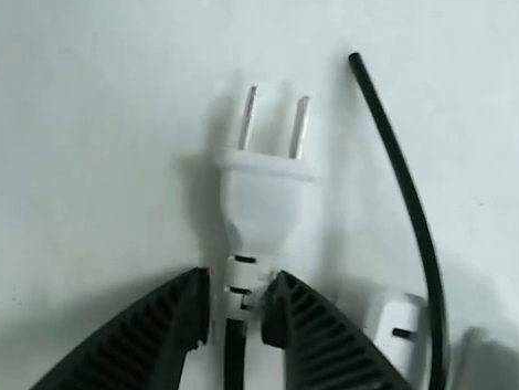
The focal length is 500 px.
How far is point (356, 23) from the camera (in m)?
0.122
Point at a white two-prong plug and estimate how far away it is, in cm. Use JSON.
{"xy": [263, 186], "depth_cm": 11.9}
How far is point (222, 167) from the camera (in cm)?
11.8
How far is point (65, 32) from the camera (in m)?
0.113
